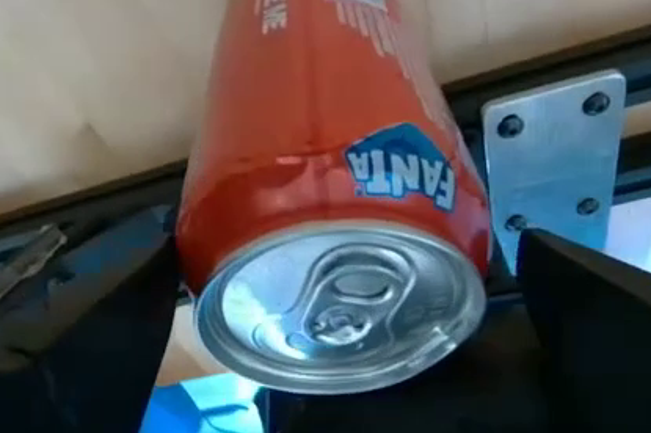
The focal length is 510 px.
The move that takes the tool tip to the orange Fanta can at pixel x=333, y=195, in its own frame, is 5mm to the left, 24mm up and 19mm back.
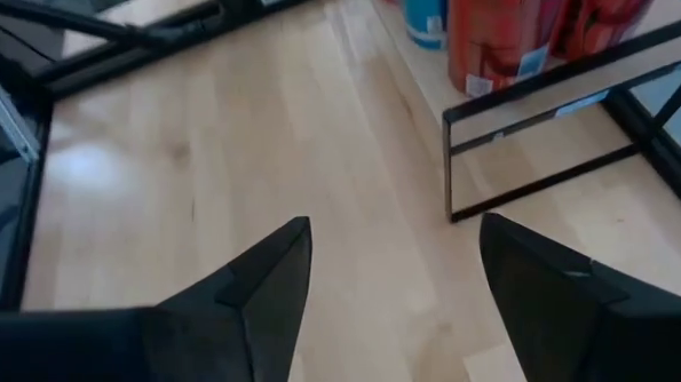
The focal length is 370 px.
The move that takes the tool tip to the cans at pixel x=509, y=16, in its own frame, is 68mm to the right, 65mm up and 113mm forward.
